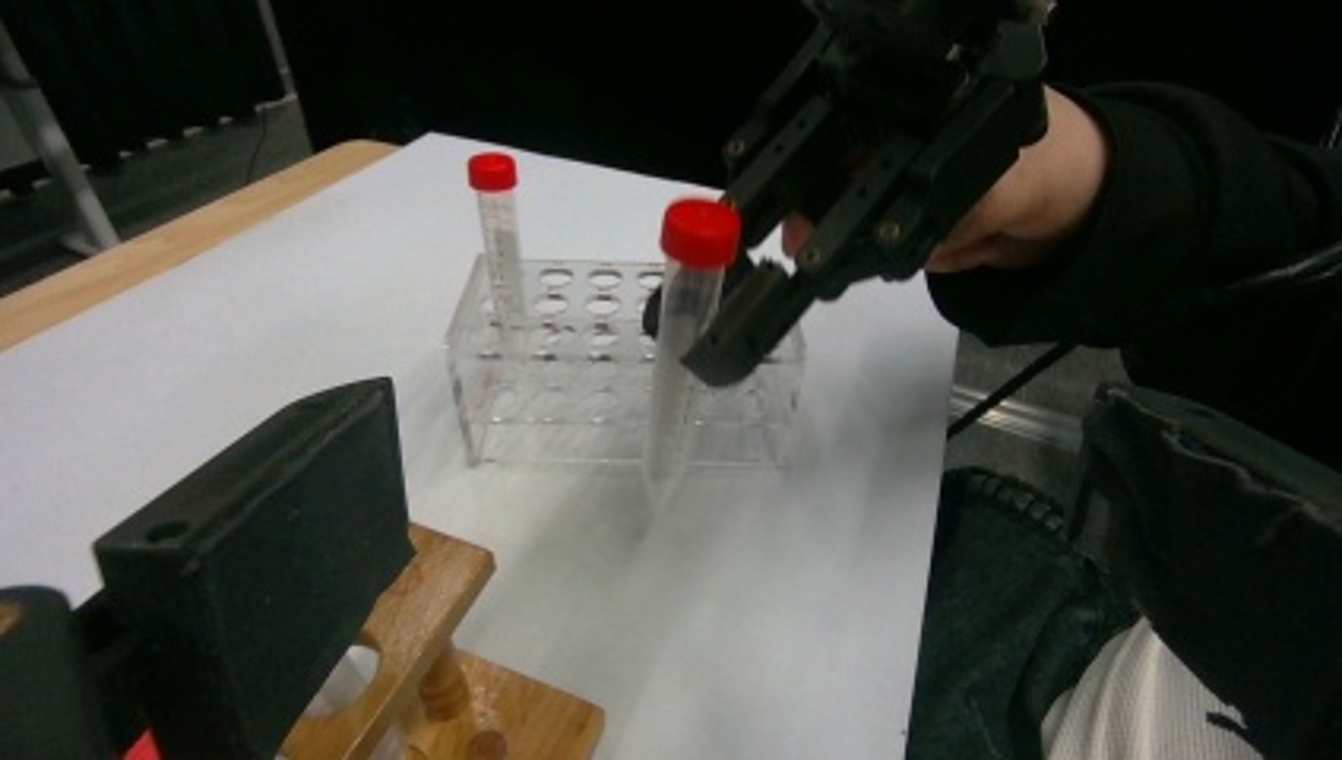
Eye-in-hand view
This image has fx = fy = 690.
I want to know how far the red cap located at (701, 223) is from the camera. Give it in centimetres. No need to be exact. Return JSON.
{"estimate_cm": 18}
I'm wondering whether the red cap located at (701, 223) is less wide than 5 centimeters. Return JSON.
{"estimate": true}
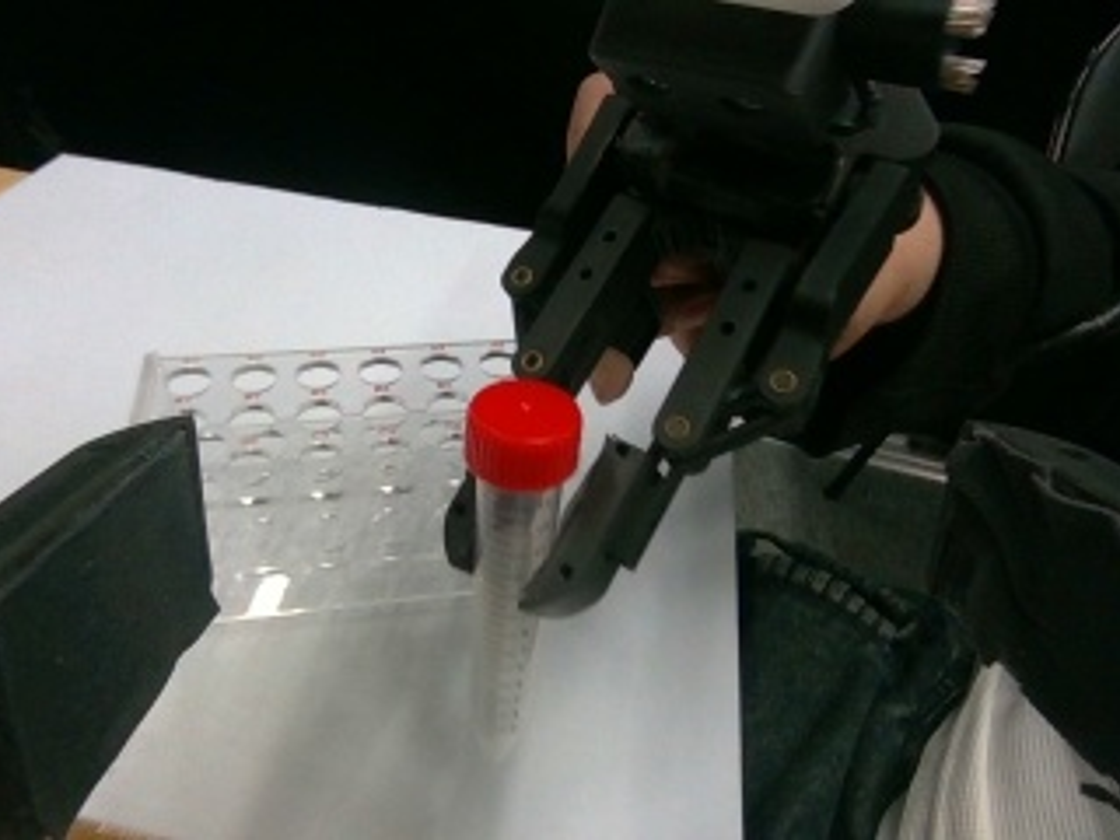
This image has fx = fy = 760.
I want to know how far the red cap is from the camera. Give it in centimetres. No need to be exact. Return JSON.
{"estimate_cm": 14}
